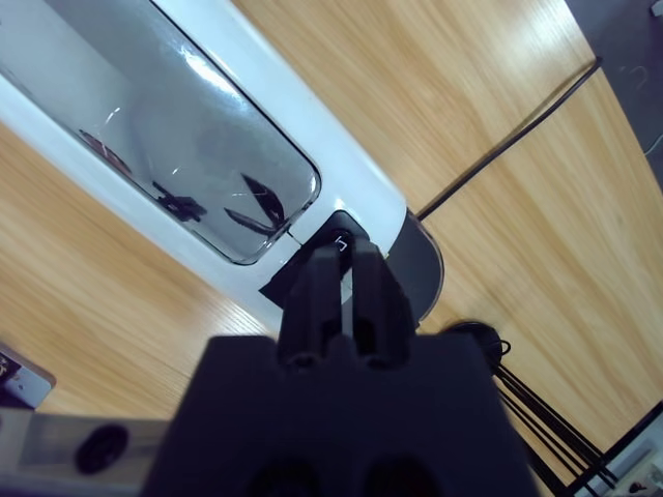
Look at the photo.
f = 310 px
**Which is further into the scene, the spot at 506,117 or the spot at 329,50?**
spot at 506,117

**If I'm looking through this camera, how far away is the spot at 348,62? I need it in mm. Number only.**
305

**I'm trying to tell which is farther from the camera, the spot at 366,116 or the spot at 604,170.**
spot at 604,170

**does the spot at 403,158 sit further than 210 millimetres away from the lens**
Yes.

